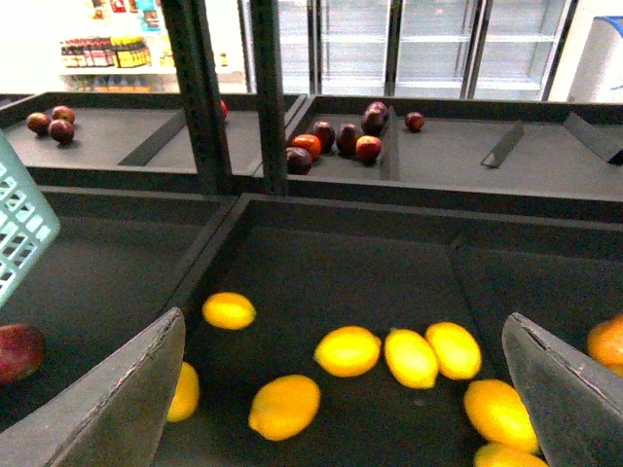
the lemons near column 348, row 351 vs point column 125, row 388 farther:
The lemons near column 348, row 351
farther one between point column 582, row 427 and point column 266, row 21:
Point column 266, row 21
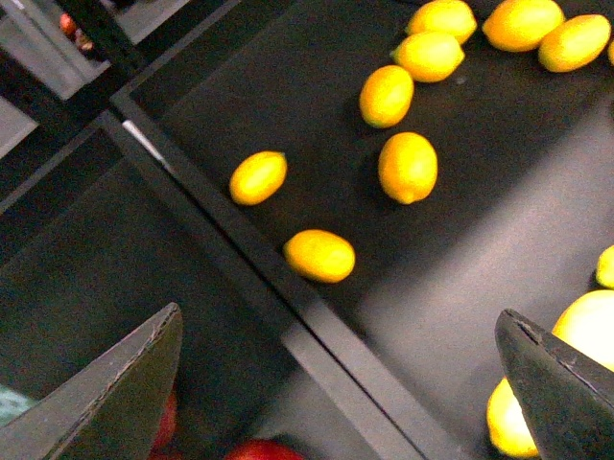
the grey divider near column 287, row 316 vs point column 236, row 191 farther:
Point column 236, row 191
farther one between point column 524, row 348 and point column 378, row 78:
Point column 378, row 78
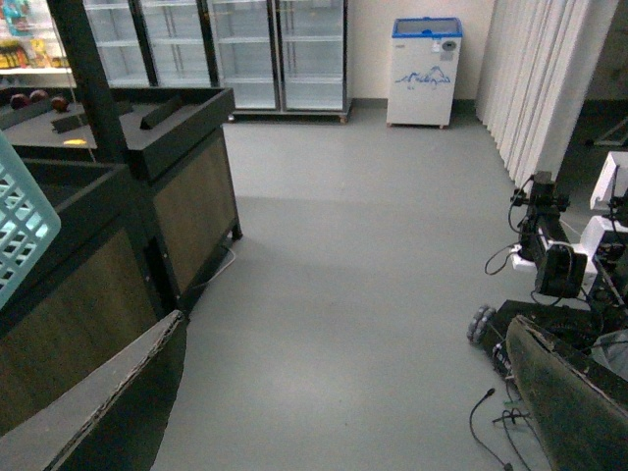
the basket near column 20, row 226 vs point column 86, row 412 farther:
The basket near column 20, row 226
